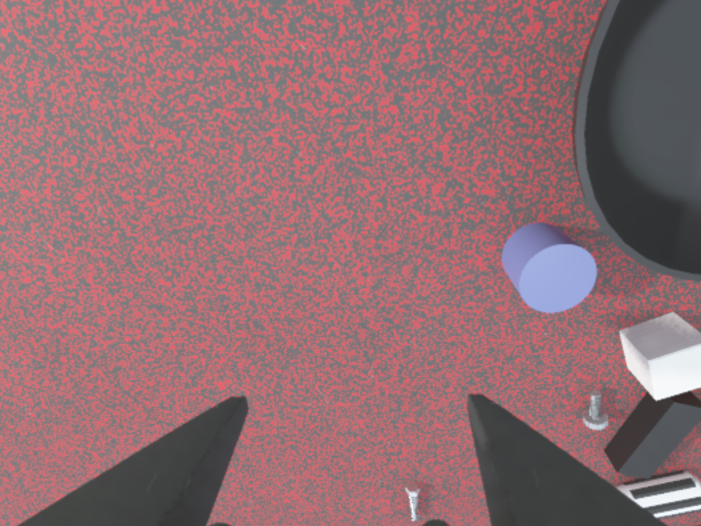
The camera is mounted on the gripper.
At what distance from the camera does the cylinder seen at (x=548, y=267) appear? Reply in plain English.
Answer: Its depth is about 15.6 centimetres.
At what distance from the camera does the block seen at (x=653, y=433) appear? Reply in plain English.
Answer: Its depth is about 20.0 centimetres.
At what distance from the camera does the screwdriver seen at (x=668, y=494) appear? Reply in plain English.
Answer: Its depth is about 21.9 centimetres.
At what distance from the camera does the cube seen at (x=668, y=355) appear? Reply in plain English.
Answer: Its depth is about 16.7 centimetres.
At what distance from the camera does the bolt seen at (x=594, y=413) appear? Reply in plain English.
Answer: Its depth is about 21.0 centimetres.
